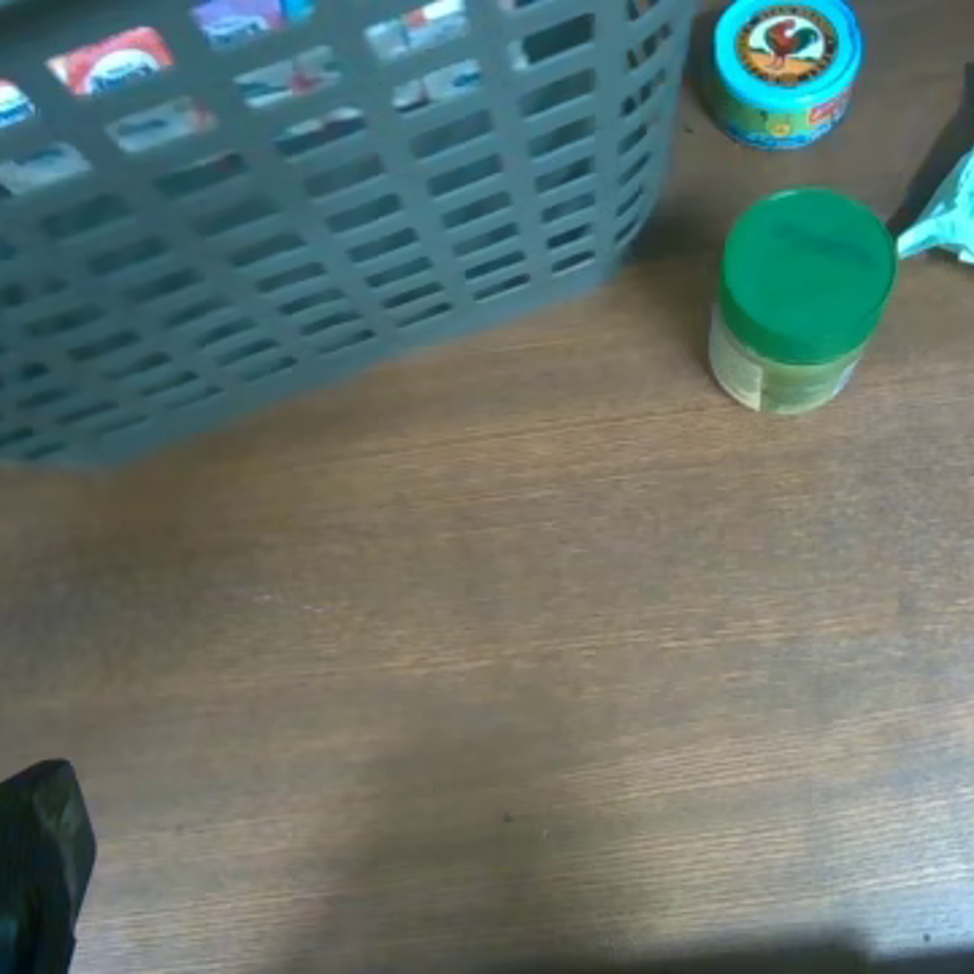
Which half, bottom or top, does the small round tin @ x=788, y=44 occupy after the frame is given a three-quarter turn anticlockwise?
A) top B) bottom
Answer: B) bottom
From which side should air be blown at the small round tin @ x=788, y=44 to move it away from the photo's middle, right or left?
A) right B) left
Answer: B) left
